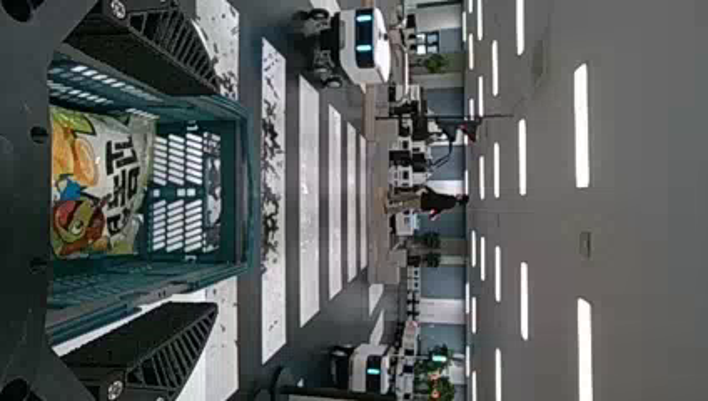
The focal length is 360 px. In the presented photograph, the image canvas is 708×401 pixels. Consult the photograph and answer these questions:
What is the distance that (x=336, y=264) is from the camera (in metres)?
4.38

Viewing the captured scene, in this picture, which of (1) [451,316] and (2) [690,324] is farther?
(1) [451,316]

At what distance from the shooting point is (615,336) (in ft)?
10.07

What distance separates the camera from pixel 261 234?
8.071ft

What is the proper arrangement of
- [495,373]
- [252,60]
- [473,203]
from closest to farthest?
1. [252,60]
2. [495,373]
3. [473,203]

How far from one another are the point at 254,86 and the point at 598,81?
10.344ft

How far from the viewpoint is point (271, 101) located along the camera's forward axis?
261.4cm

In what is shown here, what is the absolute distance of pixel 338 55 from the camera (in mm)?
3388

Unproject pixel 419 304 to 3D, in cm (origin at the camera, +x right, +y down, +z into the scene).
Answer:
(243.5, 393.7, 1341.2)

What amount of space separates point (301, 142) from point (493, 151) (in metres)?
6.51

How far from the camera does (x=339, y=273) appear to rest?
4496 mm

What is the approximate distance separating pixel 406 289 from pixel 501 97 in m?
8.18

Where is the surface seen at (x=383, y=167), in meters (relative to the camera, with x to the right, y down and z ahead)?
(0.595, -0.634, 7.458)

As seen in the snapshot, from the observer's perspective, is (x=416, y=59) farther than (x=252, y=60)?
Yes

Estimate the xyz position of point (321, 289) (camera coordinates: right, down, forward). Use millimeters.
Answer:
(-341, 950, 3774)

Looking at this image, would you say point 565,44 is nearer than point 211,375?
No

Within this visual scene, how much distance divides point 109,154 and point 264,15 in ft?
8.24

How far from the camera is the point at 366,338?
6.32 m

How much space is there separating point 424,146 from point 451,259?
208.08 inches

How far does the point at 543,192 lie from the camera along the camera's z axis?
4982 mm

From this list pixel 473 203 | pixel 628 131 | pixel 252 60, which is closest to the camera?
pixel 252 60

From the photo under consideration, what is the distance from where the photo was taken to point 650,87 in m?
2.60

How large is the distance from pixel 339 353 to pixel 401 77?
7391 millimetres
